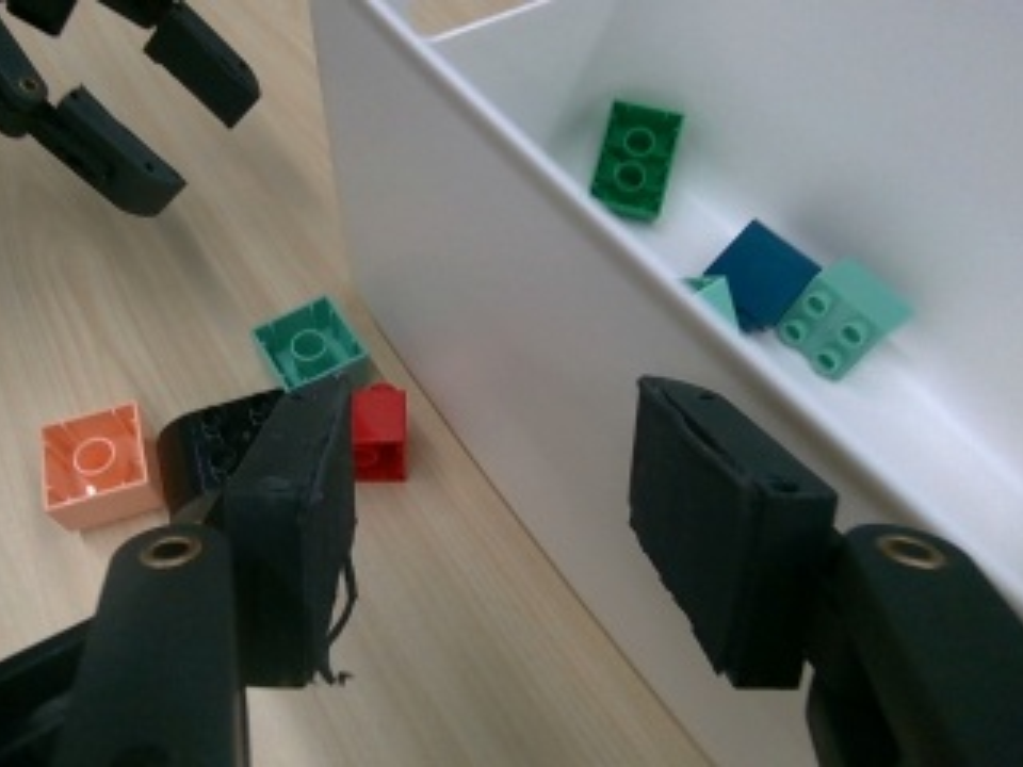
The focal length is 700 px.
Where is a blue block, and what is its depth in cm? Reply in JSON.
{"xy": [765, 270], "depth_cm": 26.4}
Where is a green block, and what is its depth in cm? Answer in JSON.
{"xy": [631, 167], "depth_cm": 29.7}
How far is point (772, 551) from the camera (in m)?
0.070
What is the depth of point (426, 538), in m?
0.234
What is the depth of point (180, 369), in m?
0.266
